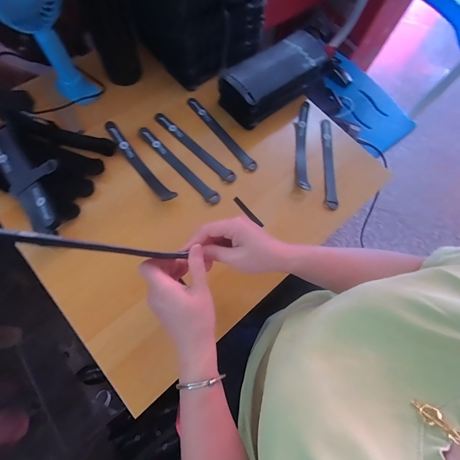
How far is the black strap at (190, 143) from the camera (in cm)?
48.2
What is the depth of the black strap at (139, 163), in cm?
44.7
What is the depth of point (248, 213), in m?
0.441
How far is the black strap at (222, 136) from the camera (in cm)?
49.6
